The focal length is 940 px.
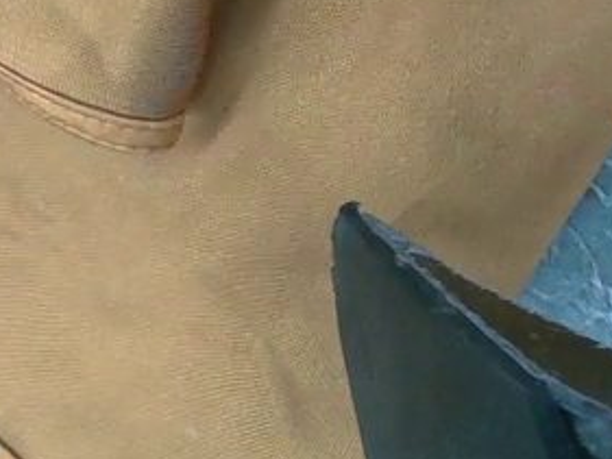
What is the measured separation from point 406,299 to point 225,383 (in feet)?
0.33

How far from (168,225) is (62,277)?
0.03 meters

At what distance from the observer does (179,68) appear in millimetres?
175

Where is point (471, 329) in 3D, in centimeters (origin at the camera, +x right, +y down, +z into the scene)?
(1.6, 1.0, 10.2)

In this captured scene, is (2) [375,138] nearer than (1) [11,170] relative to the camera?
Yes

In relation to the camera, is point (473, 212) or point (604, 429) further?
point (473, 212)

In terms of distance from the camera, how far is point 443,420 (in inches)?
4.06

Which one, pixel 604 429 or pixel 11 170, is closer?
pixel 604 429

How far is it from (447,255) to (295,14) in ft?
0.17

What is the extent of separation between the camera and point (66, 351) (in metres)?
0.22

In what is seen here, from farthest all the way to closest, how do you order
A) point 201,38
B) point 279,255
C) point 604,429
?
point 279,255, point 201,38, point 604,429

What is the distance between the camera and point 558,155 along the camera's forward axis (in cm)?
17.2

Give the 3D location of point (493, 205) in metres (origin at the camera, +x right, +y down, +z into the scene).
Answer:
(0.032, -0.005, 0.178)

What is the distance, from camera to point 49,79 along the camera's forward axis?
7.09 inches

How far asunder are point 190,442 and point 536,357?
131 millimetres

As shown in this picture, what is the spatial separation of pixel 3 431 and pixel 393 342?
0.484 feet

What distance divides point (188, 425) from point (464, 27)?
104 mm

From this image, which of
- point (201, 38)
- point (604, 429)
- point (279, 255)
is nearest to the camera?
point (604, 429)

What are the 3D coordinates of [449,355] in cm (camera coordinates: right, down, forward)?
(1.4, 1.2, 10.1)

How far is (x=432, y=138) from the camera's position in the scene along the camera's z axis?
0.18m

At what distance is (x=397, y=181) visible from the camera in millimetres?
183

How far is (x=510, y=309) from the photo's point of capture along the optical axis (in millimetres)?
111

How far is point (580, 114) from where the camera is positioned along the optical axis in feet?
0.56
